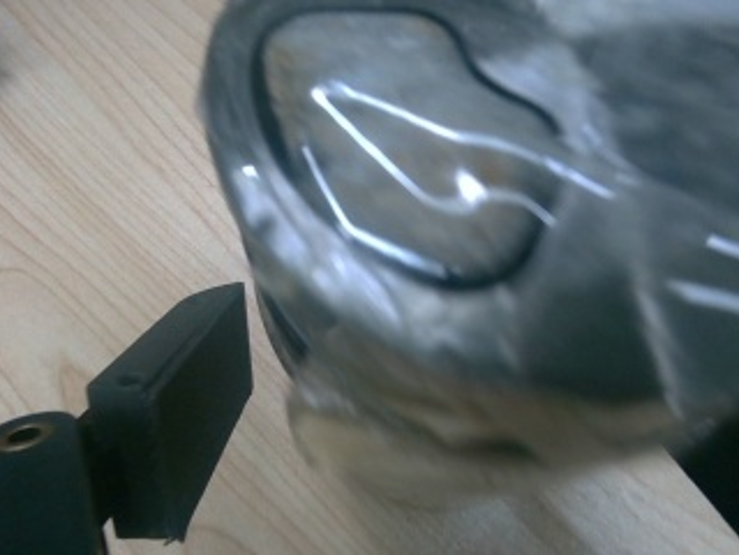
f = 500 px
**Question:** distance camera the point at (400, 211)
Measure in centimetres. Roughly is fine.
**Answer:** 13 centimetres

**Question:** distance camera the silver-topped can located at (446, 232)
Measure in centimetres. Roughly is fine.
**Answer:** 13 centimetres

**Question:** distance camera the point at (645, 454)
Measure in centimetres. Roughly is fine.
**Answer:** 11 centimetres

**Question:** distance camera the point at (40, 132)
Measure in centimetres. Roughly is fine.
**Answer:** 18 centimetres

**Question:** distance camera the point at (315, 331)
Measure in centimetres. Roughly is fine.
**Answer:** 10 centimetres

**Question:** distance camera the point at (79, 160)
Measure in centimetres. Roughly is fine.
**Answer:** 17 centimetres

